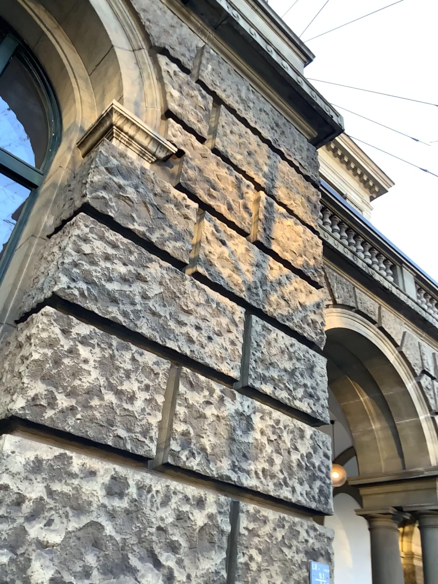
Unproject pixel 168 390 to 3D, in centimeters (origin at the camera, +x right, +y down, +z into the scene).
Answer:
(-22, 47, 220)

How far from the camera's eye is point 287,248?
11.1 feet

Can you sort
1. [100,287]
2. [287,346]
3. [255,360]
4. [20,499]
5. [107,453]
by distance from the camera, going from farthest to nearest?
1. [287,346]
2. [255,360]
3. [100,287]
4. [107,453]
5. [20,499]

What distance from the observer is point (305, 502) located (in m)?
2.58

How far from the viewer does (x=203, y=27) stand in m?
3.69

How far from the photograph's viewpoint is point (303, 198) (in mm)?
3828

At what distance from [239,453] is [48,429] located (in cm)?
97

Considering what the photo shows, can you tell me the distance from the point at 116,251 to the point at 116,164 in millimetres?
521

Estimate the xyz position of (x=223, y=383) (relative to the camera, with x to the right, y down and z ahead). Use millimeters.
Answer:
(27, 492, 2455)

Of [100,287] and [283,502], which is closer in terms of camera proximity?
[100,287]

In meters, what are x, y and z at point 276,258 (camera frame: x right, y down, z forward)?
(0.39, -0.19, 3.23)

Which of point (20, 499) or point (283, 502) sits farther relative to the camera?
point (283, 502)

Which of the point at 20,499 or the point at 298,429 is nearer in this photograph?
the point at 20,499

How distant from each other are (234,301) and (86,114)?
1489 mm

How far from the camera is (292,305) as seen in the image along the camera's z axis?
315 centimetres

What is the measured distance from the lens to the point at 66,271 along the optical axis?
209 centimetres

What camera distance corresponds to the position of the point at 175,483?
202cm

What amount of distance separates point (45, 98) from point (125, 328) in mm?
1941

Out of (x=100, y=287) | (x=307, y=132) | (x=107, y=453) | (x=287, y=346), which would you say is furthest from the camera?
(x=307, y=132)

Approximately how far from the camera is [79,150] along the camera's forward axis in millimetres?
2748

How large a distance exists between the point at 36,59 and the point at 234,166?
1.48 meters

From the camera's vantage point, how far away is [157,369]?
2193 millimetres

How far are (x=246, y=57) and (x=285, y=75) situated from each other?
0.37 meters
